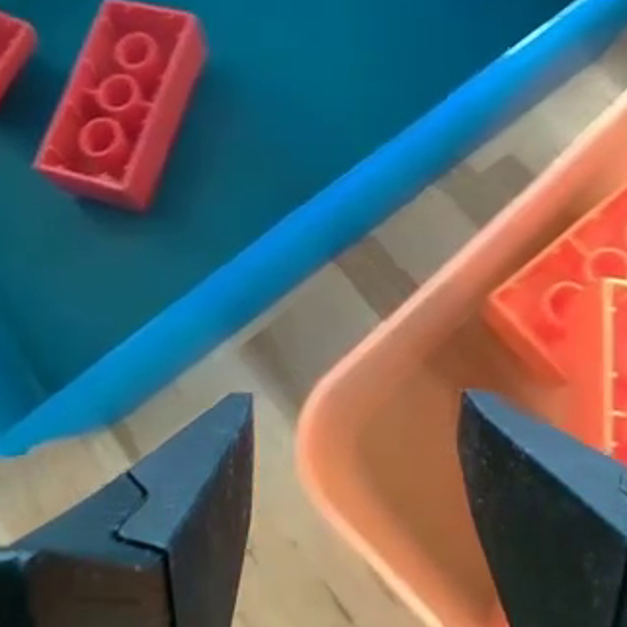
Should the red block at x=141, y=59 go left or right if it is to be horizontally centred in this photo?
right
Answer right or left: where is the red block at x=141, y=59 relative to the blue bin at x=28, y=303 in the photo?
right
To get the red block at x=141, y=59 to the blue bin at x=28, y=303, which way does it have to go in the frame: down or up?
down
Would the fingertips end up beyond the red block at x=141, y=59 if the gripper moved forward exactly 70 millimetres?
No
